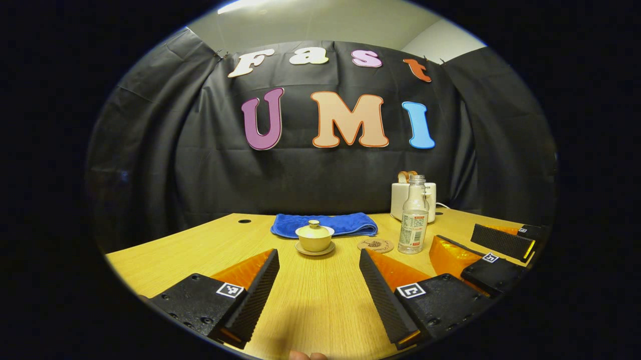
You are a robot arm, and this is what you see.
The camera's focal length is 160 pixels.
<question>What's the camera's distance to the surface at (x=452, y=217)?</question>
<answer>47.0 cm</answer>
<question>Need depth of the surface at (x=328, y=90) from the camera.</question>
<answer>65.2 cm</answer>
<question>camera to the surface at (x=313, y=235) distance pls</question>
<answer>31.2 cm</answer>
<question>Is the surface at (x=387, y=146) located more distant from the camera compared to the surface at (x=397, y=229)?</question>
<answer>yes</answer>
